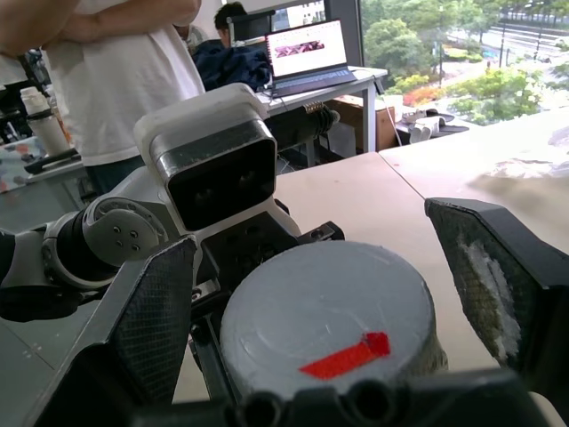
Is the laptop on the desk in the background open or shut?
Open
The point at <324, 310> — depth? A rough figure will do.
8cm
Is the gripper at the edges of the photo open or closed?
Open
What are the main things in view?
Gripper jaws, a grey round object, a robot arm, tables, a laptop, people and a window
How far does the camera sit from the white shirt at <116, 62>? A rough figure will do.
86cm
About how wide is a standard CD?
A standard CD is about 12 centimetres across.
